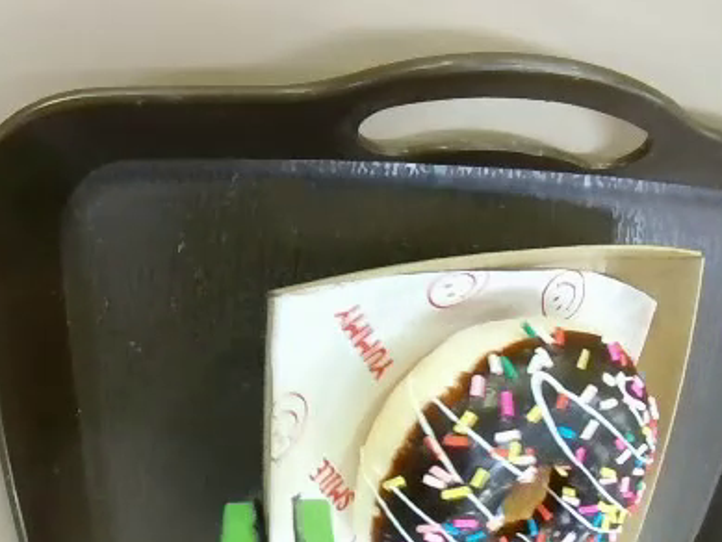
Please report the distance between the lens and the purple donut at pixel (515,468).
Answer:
Looks like 17 cm.
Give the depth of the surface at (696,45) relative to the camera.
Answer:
Close to 19 cm.
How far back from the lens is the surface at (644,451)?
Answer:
Somewhere near 18 cm.
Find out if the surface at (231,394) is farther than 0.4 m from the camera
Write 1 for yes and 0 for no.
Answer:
0
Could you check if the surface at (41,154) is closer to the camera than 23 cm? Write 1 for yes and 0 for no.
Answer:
1
